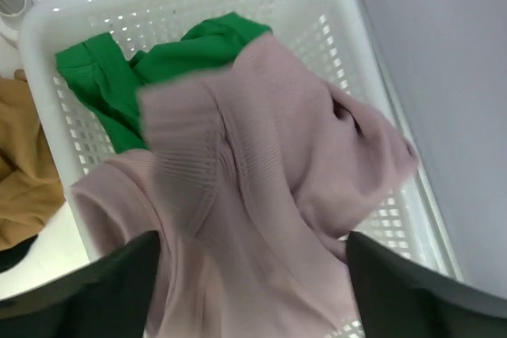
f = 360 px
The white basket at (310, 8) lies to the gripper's right.
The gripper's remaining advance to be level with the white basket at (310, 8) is twenty-six centimetres.
